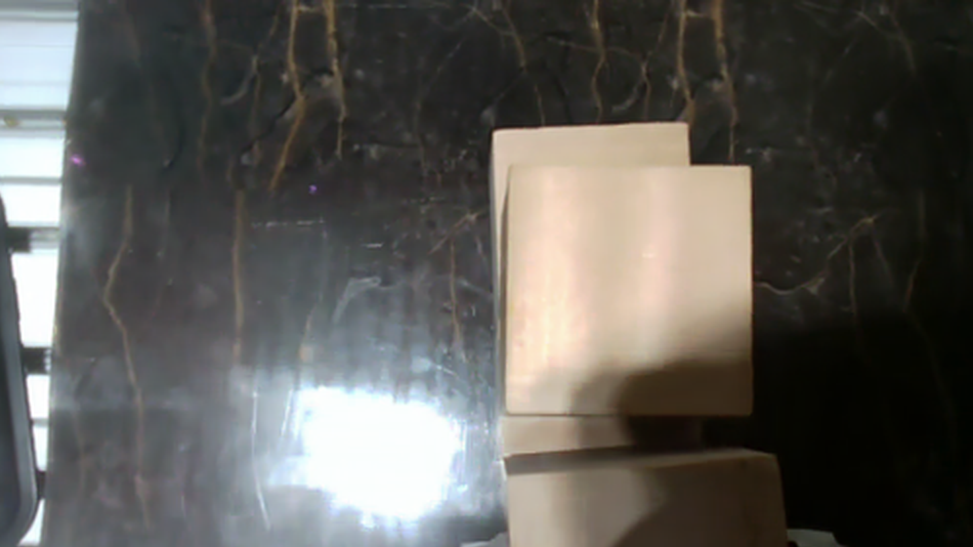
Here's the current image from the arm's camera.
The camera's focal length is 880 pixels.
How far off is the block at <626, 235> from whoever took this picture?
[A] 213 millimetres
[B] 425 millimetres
A
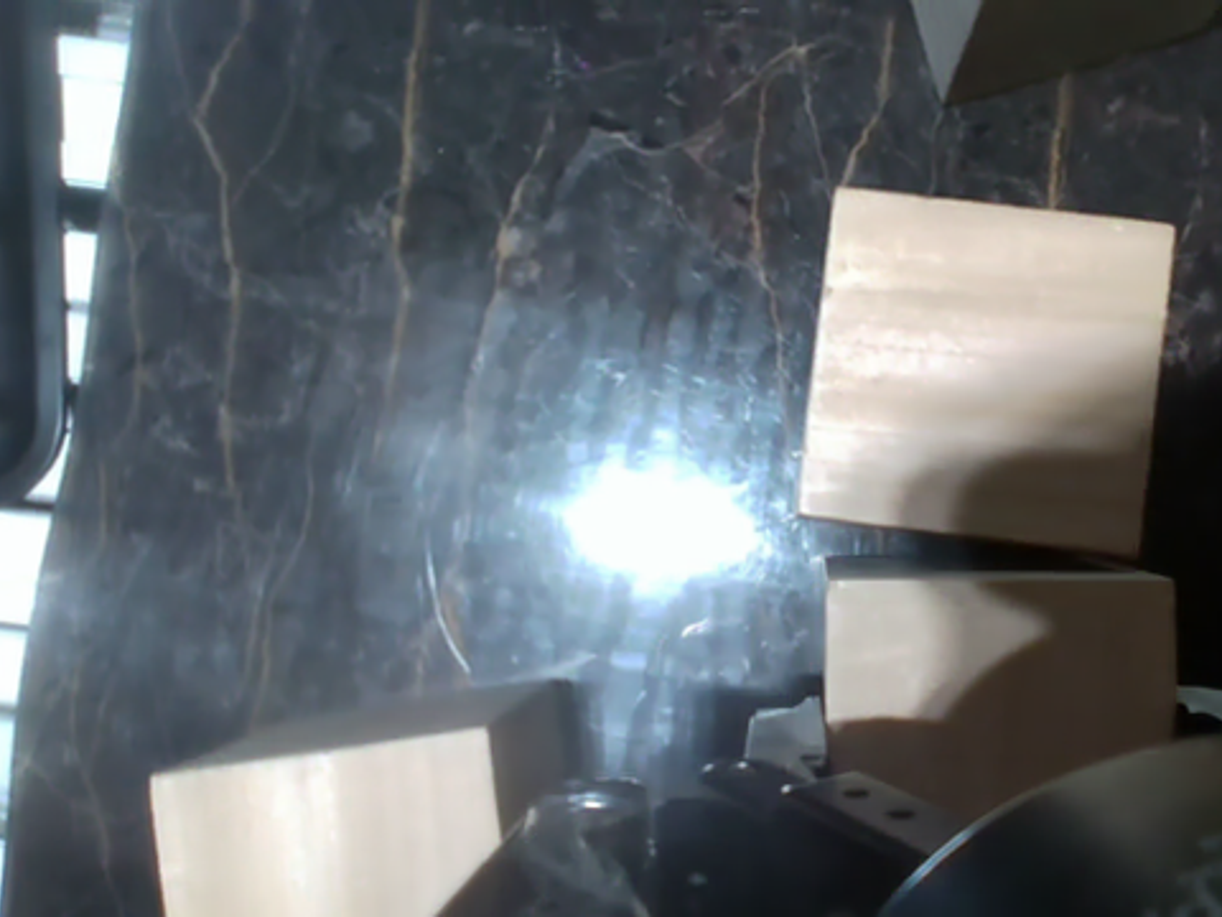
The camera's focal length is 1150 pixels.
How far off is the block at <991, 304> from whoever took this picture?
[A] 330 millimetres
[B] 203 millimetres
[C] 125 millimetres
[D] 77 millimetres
B
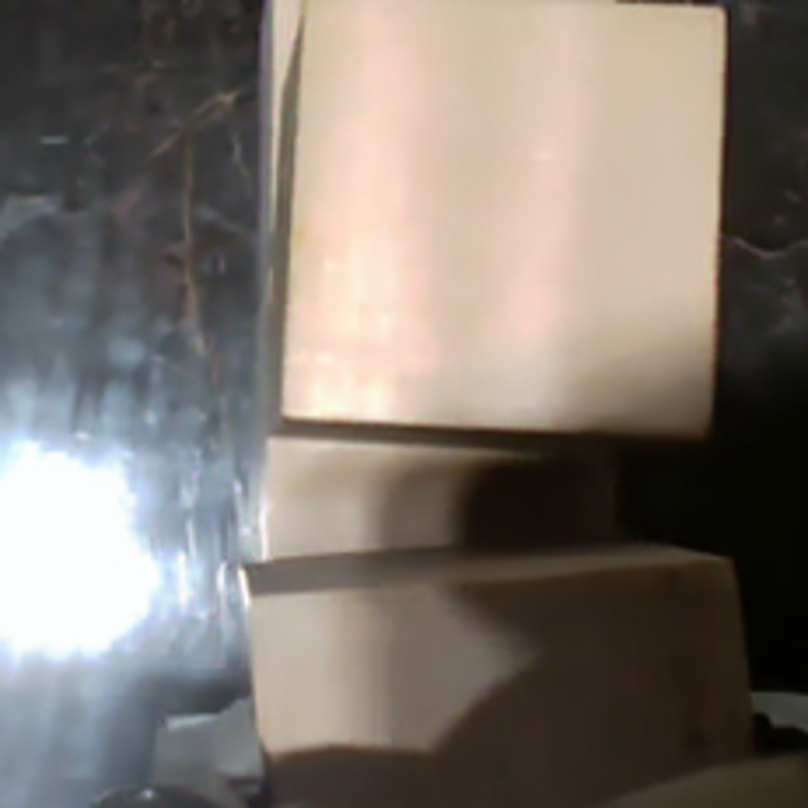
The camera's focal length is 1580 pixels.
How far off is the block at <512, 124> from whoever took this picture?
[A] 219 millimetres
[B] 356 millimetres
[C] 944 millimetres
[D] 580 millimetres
A
